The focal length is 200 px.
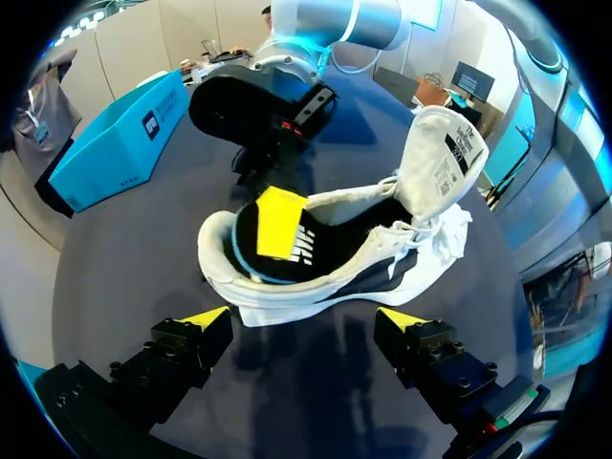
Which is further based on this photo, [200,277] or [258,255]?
[200,277]

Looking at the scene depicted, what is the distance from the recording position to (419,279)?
18.1cm

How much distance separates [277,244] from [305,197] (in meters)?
0.032

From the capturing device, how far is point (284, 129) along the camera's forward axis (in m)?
0.135

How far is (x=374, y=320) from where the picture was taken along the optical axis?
0.618 ft

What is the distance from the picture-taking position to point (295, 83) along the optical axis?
0.179 metres

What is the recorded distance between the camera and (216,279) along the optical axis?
4.42 inches

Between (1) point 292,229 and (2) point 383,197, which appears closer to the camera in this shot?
(1) point 292,229

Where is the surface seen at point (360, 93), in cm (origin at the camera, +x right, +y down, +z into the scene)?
(16.9, -42.2, 48.3)

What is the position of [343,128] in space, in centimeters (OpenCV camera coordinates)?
(7.9, -21.1, 36.2)

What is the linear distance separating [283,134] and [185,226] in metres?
0.194

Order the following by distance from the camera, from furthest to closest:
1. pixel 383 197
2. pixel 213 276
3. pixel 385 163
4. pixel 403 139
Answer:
pixel 403 139 > pixel 385 163 > pixel 383 197 > pixel 213 276

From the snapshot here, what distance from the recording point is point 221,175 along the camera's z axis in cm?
29.0

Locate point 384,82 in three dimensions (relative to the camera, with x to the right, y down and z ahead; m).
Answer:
(0.581, -1.094, 1.076)

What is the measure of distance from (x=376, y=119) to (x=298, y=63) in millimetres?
296

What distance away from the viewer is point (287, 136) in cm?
13.5

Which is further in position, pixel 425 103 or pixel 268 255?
pixel 425 103

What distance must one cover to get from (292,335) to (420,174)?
0.183 m

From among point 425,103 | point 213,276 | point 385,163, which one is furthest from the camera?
point 425,103

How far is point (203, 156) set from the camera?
0.317 metres

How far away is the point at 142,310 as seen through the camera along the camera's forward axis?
0.181m

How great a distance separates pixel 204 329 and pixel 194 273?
0.167 metres

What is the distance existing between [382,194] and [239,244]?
0.115m
